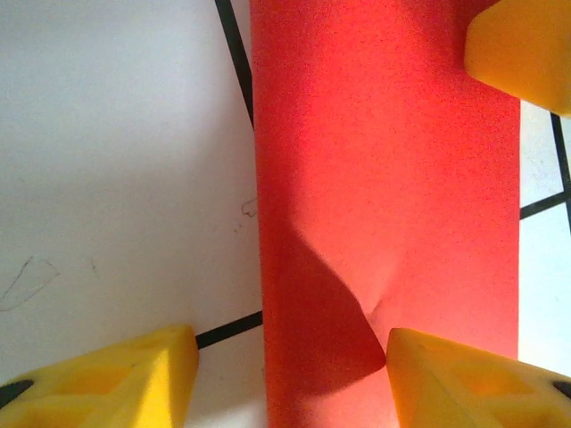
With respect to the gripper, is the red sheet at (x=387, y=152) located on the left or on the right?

Pretty sure it's right.

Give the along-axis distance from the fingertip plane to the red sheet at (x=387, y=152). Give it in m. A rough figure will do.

Around 0.03 meters forward.

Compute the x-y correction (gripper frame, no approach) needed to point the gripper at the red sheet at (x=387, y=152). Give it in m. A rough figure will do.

Move 0.03 meters right and 0.04 meters up.

